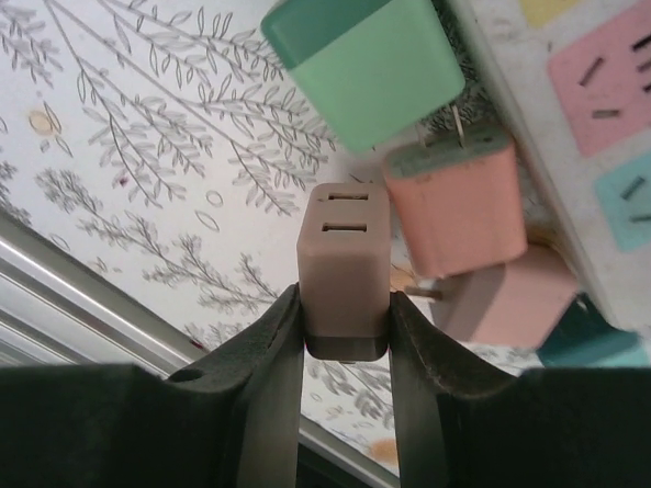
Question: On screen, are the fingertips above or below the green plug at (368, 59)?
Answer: The fingertips appear below the green plug at (368, 59) in the frame.

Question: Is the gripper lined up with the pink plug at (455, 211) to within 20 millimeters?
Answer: nope

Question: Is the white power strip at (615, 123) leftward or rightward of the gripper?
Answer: right

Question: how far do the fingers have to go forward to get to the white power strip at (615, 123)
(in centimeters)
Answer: The white power strip at (615, 123): 2 centimeters.

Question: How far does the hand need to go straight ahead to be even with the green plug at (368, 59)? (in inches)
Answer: 1 inch more.

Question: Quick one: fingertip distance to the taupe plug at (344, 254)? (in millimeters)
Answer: Approximately 34 millimeters.

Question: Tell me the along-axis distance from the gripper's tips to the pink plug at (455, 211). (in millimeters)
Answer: 16 millimeters along the approach axis.

